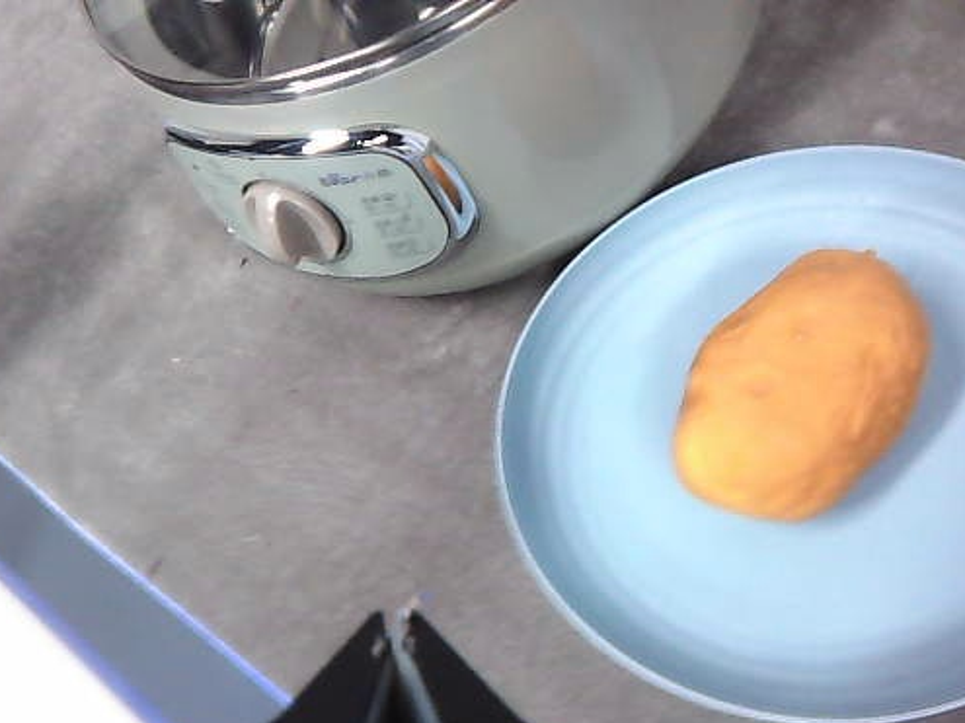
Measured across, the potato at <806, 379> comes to 0.06 meters.
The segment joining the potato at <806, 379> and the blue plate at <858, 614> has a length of 0.08 meters.
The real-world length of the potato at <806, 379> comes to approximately 0.09 meters.
